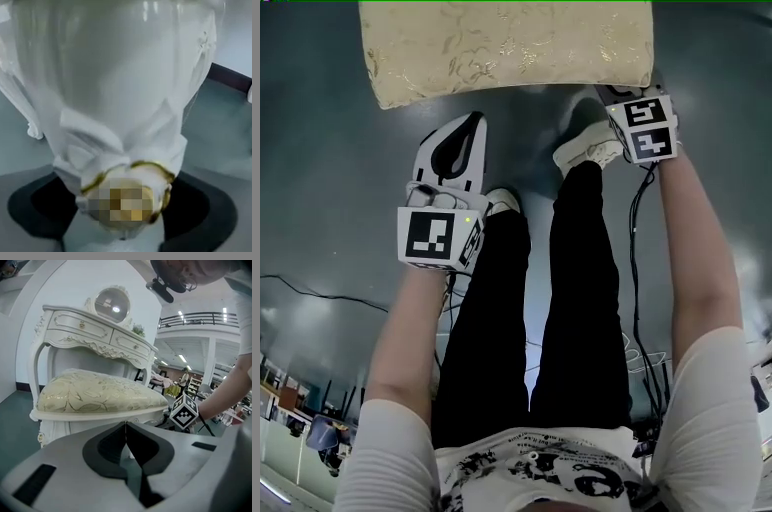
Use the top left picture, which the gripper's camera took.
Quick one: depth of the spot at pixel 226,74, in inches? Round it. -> 25
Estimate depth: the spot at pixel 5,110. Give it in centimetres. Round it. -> 50
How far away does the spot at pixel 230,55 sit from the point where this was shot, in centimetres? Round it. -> 56
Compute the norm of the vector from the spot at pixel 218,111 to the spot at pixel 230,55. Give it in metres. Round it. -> 0.32
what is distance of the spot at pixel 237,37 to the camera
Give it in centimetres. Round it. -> 47
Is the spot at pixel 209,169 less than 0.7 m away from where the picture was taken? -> Yes
